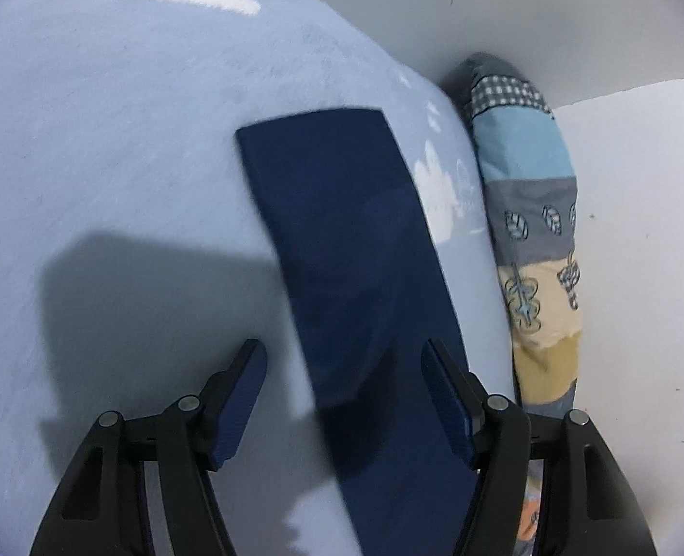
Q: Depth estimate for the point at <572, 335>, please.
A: 0.379 m
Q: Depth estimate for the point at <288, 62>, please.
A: 0.134 m
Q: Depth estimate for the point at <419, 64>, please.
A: 0.350 m
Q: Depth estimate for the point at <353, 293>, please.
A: 0.138 m
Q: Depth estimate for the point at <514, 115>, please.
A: 0.336 m
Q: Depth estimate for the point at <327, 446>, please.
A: 0.118 m
